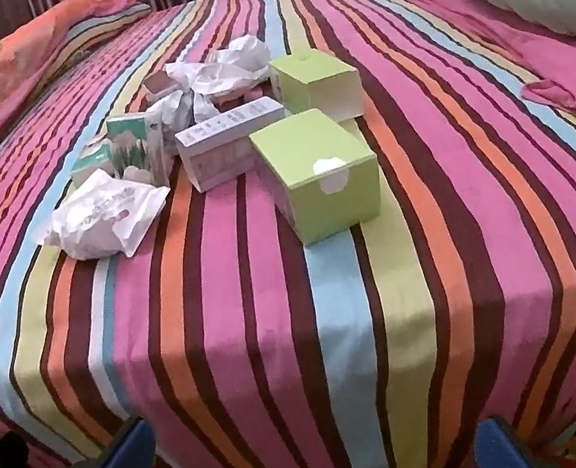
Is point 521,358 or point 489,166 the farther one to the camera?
point 489,166

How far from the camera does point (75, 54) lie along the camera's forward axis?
0.945 metres

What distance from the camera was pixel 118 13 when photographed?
1178 millimetres

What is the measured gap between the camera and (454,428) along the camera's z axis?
25.9cm

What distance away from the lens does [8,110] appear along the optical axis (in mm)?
643

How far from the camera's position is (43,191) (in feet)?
1.297

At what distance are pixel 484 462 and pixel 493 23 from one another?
2.095 feet

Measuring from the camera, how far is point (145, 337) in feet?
0.753

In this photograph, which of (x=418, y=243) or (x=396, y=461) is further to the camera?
(x=396, y=461)

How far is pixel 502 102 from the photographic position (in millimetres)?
355

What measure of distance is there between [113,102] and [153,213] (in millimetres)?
382

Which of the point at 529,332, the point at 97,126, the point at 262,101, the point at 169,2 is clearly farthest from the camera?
the point at 169,2

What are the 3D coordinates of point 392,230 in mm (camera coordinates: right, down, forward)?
(66, -3, 246)

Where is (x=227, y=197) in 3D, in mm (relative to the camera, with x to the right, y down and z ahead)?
(-46, -28, 299)

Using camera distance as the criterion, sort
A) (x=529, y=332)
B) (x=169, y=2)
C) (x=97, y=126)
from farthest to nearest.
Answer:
1. (x=169, y=2)
2. (x=97, y=126)
3. (x=529, y=332)

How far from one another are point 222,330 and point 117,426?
0.122 metres

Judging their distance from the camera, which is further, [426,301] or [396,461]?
[396,461]

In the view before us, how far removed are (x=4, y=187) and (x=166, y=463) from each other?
43.8 centimetres

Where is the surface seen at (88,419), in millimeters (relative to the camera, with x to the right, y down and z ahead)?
(-152, 129, 240)

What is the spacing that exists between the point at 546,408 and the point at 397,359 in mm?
179

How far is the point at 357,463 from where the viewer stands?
0.287 meters

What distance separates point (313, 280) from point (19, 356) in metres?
0.233

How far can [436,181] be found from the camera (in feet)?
0.898
